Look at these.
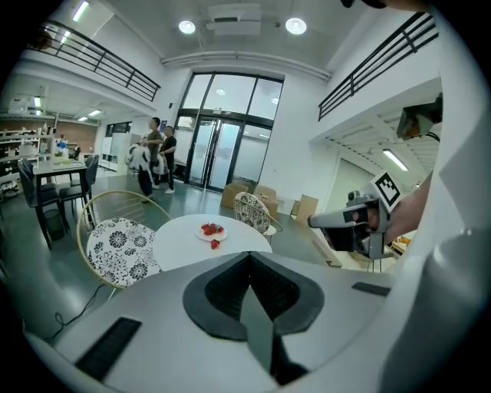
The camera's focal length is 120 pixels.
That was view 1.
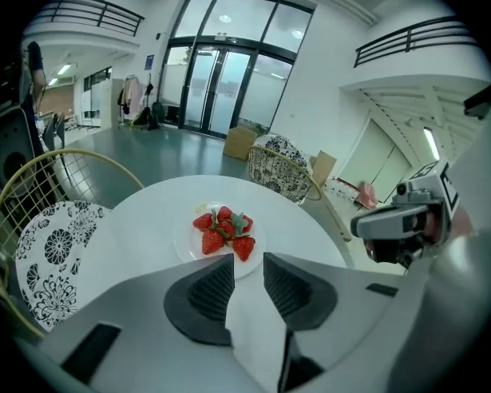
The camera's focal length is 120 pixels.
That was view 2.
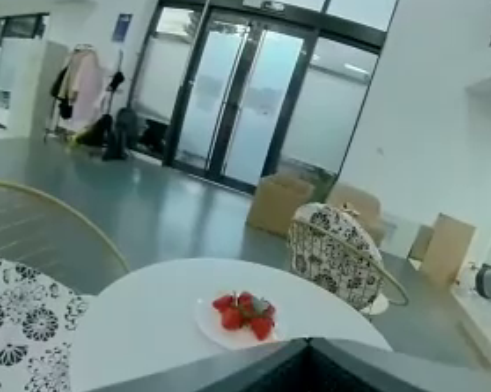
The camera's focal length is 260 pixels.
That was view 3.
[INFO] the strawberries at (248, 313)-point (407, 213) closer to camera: strawberries at (248, 313)
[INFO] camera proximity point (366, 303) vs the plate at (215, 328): plate at (215, 328)
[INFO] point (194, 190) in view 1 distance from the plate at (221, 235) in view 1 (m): 3.1
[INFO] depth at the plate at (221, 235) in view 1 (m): 0.5
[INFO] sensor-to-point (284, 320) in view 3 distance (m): 0.4
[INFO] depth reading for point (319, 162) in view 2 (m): 2.7
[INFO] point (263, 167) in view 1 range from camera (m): 3.2
